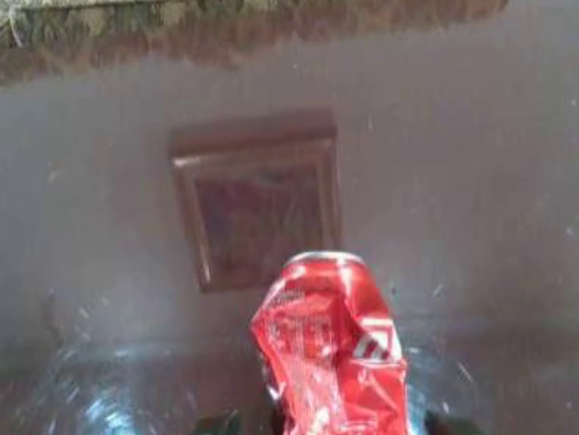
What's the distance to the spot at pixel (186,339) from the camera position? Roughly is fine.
Close to 316 mm.
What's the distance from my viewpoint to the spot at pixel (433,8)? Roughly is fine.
Roughly 620 mm from the viewpoint.
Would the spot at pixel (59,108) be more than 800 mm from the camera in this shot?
No.
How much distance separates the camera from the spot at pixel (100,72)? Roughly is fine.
That's 625 mm.
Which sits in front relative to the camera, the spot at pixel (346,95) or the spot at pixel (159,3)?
The spot at pixel (346,95), by the look of it.
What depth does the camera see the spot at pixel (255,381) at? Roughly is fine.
The camera is 286 mm from the spot at pixel (255,381).
